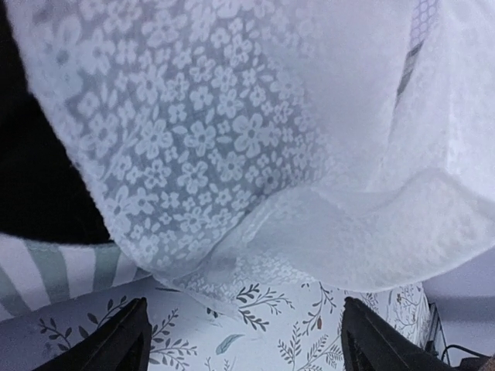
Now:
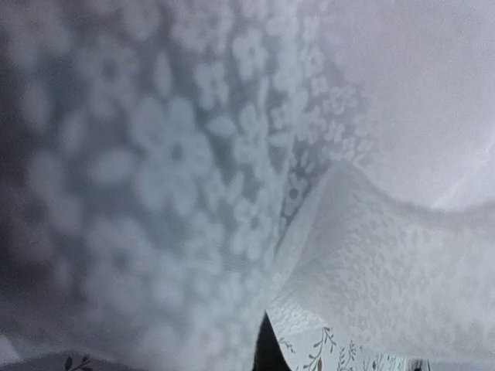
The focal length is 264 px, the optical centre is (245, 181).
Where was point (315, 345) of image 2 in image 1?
[314, 305]
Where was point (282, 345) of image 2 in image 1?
[282, 301]
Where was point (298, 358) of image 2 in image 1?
[297, 314]
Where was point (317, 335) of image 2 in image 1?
[316, 296]
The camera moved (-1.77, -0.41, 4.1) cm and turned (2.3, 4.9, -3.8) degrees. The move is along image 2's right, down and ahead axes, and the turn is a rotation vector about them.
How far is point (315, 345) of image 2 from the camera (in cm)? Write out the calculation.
Match in image 1: (314, 305)
Lens distortion: too large to triangulate
Depth by eye ≈ 17.1 cm
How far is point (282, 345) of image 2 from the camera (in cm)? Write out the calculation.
Match in image 1: (282, 301)
Lens distortion: too large to triangulate
Depth by eye ≈ 15.0 cm
